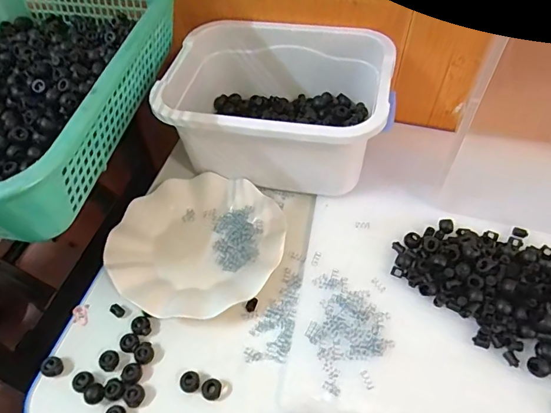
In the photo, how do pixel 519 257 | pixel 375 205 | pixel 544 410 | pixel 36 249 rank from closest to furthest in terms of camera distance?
pixel 544 410 < pixel 519 257 < pixel 375 205 < pixel 36 249

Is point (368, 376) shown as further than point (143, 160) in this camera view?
No

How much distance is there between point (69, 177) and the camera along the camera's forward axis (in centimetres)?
33.8

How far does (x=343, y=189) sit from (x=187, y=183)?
0.620 feet

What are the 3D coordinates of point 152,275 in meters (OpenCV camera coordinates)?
(-0.129, 0.072, 0.442)

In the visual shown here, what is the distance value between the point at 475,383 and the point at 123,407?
1.028ft

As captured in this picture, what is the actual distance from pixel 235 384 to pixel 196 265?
0.427 ft

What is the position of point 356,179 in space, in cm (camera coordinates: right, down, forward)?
(9.7, -3.2, 50.7)

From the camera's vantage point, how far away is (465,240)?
444 millimetres

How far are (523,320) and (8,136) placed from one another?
1.694ft

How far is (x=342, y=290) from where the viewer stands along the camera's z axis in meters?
0.43

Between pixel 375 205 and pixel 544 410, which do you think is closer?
pixel 544 410

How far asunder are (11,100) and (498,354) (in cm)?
53.8

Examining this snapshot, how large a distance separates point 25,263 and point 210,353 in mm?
1056

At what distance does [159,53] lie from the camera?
49.3 centimetres

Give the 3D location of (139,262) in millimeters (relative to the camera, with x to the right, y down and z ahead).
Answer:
(-145, 60, 454)

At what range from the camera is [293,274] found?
453 millimetres

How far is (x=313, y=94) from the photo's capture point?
58.2cm

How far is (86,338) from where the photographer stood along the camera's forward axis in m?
0.42

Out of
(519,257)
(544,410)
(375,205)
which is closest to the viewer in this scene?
(544,410)

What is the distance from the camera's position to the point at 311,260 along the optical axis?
1.493 ft

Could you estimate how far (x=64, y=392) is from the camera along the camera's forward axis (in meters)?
0.39

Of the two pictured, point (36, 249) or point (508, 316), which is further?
point (36, 249)
